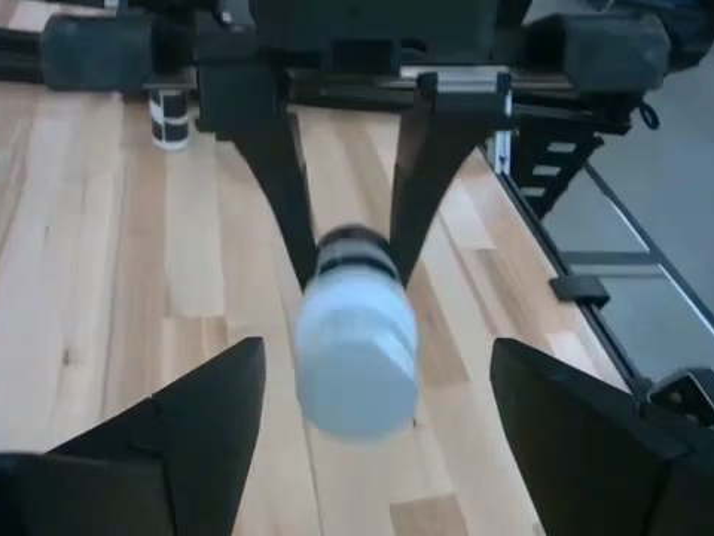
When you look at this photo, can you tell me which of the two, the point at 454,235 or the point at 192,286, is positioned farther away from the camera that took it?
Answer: The point at 454,235
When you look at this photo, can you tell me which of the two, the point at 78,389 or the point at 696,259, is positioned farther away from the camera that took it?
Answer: The point at 696,259
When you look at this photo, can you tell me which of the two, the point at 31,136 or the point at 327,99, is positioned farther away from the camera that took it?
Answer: The point at 327,99
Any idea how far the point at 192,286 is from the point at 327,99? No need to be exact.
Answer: About 31 centimetres
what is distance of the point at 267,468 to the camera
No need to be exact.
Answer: About 29 centimetres
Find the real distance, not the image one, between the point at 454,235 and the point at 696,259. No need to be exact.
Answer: About 208 centimetres
